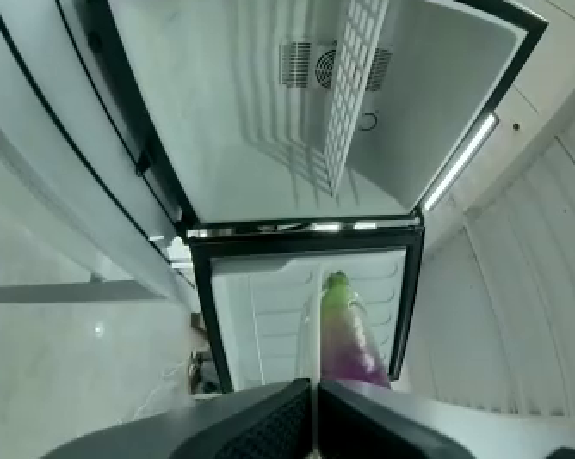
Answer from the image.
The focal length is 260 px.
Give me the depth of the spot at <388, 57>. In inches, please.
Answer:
The spot at <388, 57> sits about 16.4in away.
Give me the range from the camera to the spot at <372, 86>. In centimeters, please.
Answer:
Around 47.2cm.
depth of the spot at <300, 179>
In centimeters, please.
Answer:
Roughly 52.8cm.
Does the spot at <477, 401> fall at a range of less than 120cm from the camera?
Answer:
Nope
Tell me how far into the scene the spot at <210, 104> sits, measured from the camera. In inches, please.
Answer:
Roughly 19.0in.
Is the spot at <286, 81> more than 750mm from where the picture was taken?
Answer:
Nope
